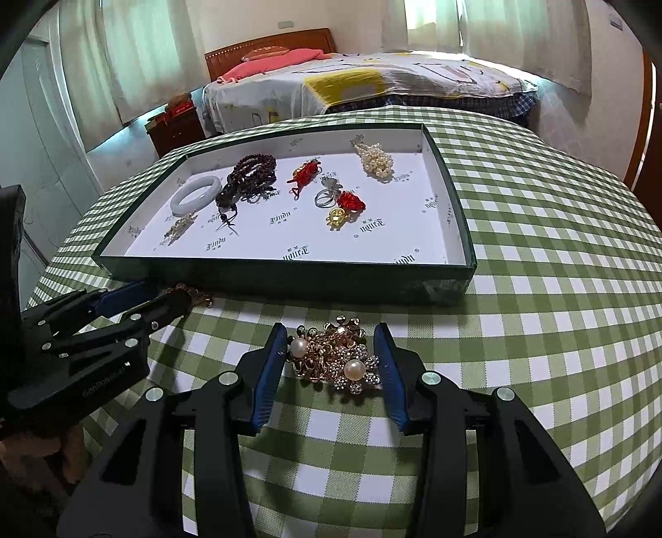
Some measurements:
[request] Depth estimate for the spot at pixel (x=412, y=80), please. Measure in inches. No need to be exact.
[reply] 22 inches
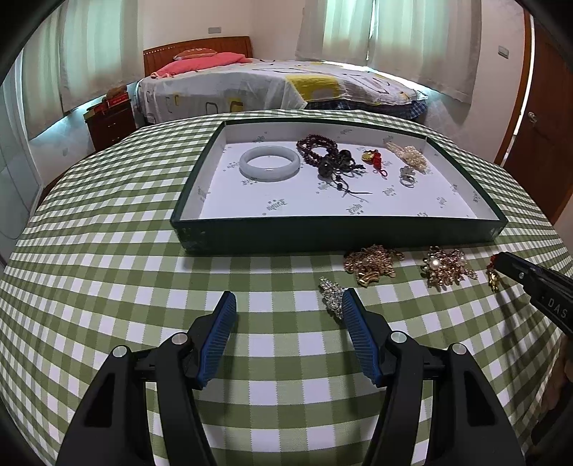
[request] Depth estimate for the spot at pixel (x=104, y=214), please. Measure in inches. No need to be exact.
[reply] 7 inches
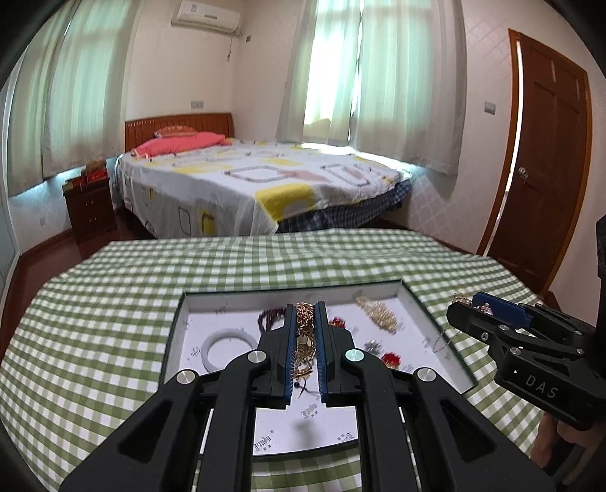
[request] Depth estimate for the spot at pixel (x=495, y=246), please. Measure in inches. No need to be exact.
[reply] 53 inches
